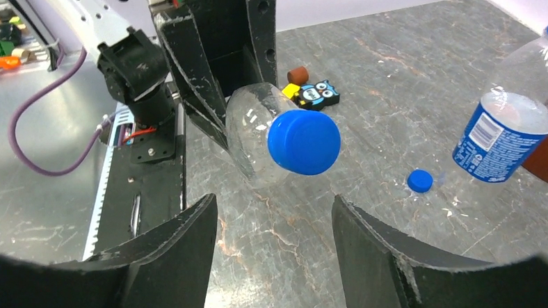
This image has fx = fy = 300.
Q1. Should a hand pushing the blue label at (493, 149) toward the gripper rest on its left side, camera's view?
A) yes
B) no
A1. B)

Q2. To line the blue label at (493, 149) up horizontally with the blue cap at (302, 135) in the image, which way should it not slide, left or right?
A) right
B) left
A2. A)

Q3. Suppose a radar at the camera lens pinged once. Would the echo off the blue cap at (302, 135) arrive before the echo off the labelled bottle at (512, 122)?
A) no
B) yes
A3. B)

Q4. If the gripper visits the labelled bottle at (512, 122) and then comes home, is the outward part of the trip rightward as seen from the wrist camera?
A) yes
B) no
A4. A)

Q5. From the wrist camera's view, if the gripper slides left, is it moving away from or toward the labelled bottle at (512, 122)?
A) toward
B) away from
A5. B)

